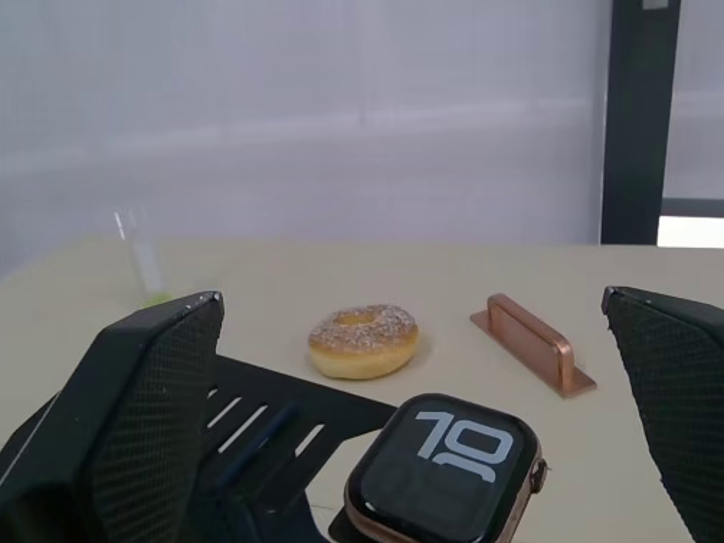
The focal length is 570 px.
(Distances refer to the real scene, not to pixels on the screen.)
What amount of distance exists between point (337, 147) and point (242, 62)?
19.6cm

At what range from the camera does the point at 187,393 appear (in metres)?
0.08

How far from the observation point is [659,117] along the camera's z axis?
2.351 feet

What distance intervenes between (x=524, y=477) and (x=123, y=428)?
85 millimetres

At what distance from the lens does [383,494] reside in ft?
0.37

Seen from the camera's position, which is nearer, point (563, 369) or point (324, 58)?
point (563, 369)

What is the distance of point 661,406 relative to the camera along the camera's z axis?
8.8cm

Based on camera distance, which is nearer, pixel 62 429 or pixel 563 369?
pixel 62 429

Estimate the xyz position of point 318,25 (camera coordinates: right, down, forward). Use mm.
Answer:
(-64, -357, 806)

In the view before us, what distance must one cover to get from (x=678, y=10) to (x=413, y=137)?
36.8 cm

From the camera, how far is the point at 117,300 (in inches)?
25.25

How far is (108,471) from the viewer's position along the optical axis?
0.06 meters

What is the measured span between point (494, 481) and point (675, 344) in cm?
4.8

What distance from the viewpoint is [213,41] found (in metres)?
0.86

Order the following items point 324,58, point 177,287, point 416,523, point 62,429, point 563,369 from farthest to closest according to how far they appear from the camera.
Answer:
point 324,58
point 177,287
point 563,369
point 416,523
point 62,429

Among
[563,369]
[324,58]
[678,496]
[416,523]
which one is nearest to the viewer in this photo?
[678,496]

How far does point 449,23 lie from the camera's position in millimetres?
759

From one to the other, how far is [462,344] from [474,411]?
369mm

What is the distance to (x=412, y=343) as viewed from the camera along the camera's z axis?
1.541ft

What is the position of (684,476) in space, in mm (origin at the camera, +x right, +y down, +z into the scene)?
(46, 29, 83)

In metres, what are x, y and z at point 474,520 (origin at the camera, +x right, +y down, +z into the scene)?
(0.021, 0.046, 0.108)

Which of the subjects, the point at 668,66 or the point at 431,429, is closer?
the point at 431,429

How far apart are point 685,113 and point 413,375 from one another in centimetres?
56.0
